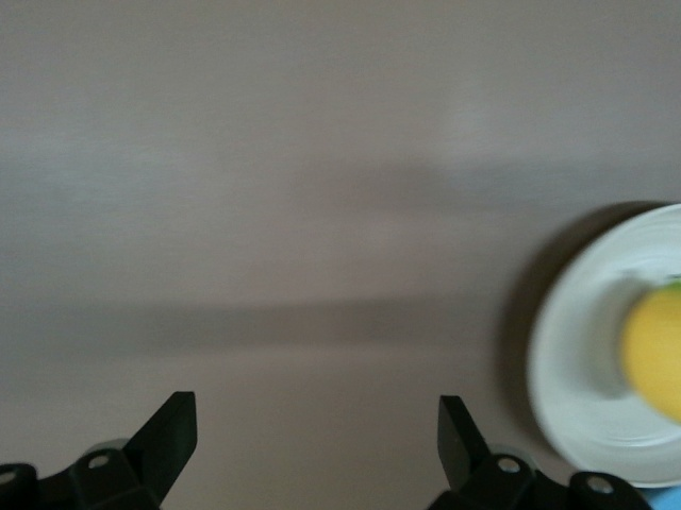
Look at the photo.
[request] What is the depth value of the lemon? (Unit: cm)
[reply] That's 24.6 centimetres.
[request] To reach the plate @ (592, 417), how far do I go left or right, up or down, forward or back? (Unit: cm)
[reply] You'd move 18.2 centimetres right, 5.7 centimetres down and 11.4 centimetres forward.
[request] can u tell if the lemon is left or right of gripper
[reply] Looks like right.
[request] Gripper vs the lemon in the camera picture: move up or move down to point straight at it?
[reply] Should be up.
